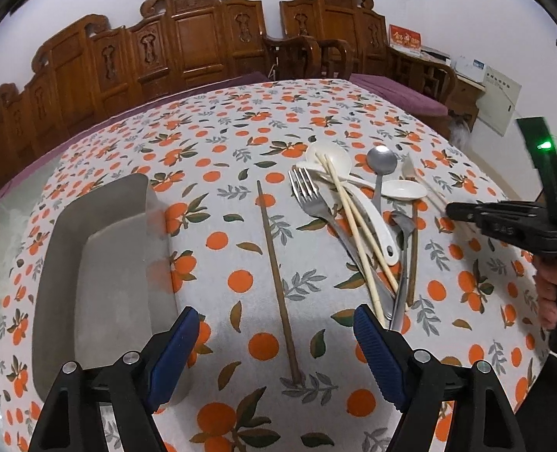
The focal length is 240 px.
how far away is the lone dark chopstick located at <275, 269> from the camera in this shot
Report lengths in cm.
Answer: Maybe 19.5 centimetres.
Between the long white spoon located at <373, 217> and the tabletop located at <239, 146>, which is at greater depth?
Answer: The tabletop is more distant.
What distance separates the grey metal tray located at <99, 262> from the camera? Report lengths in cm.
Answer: It's about 19.8 centimetres away.
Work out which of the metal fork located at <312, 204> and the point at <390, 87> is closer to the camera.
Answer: I'd say the metal fork located at <312, 204>.
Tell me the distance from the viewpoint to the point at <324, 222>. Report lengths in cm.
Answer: I'd say 23.0 centimetres.
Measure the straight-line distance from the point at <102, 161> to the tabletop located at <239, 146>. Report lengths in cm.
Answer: My estimate is 27.6 centimetres.
